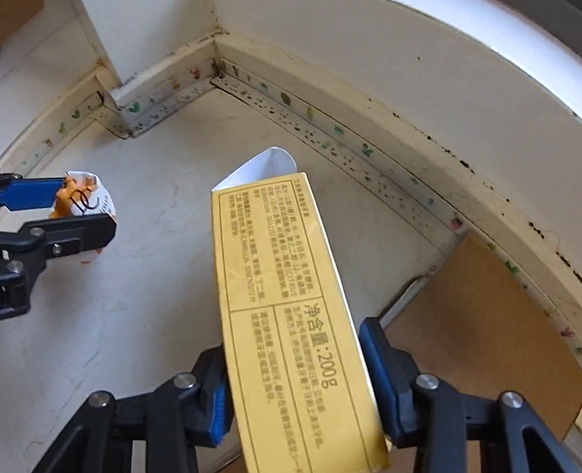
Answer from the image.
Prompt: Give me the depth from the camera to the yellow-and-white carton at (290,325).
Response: Roughly 85 millimetres.

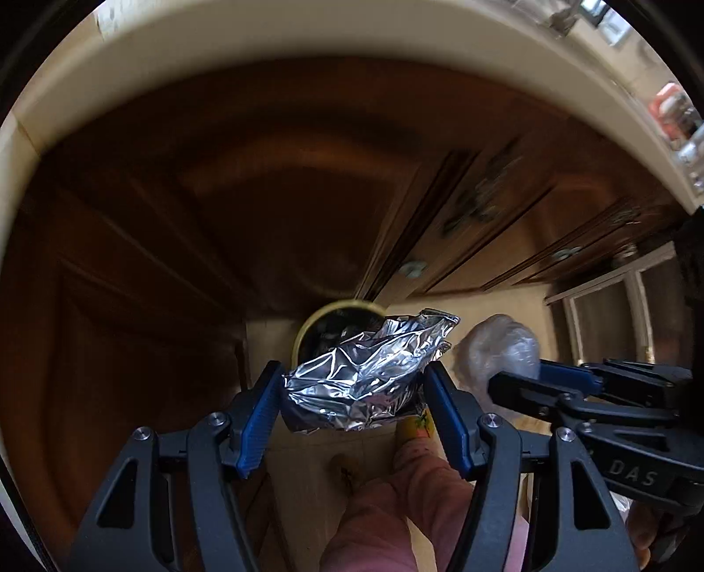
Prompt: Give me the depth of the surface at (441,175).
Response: Roughly 194 millimetres.

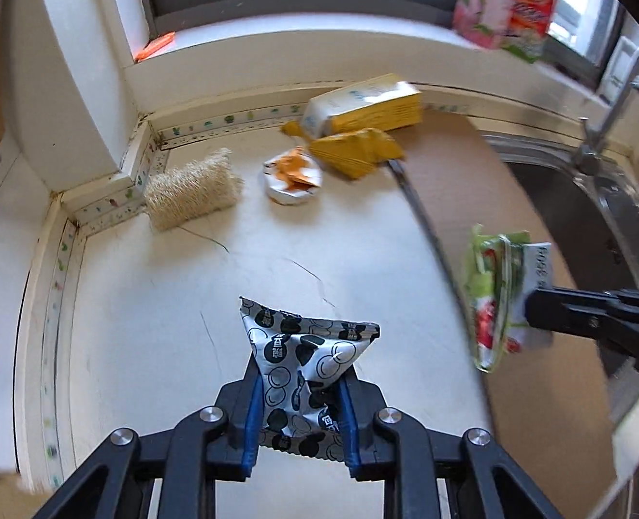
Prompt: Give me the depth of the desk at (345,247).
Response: Roughly 238 millimetres.

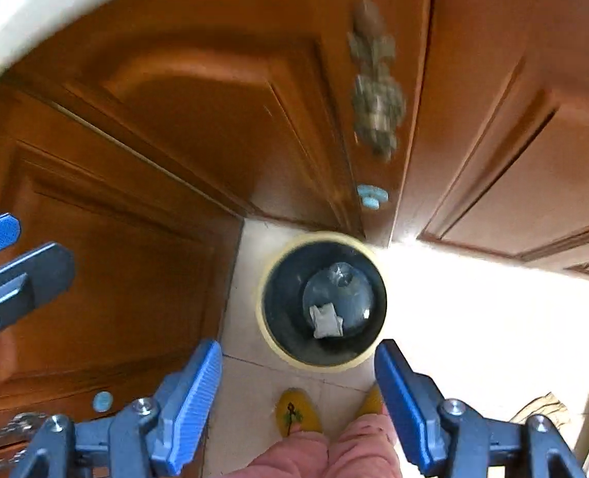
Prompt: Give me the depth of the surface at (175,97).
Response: Roughly 236 millimetres.

